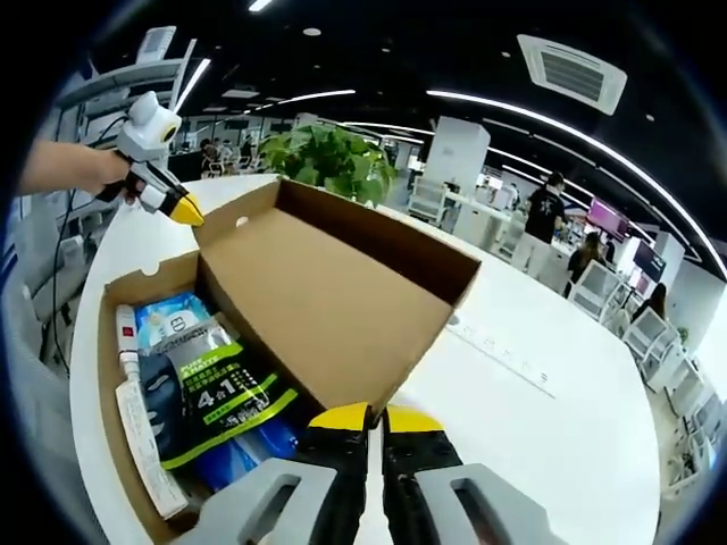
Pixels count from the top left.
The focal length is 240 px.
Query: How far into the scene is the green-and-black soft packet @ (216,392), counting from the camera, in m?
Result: 0.140 metres
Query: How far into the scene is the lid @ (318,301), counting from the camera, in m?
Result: 0.201 metres
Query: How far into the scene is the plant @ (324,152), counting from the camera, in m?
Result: 0.488 metres
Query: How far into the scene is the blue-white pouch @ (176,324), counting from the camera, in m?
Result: 0.213 metres
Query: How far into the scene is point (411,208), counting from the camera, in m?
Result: 3.137 metres
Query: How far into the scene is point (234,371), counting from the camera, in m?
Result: 0.162 metres
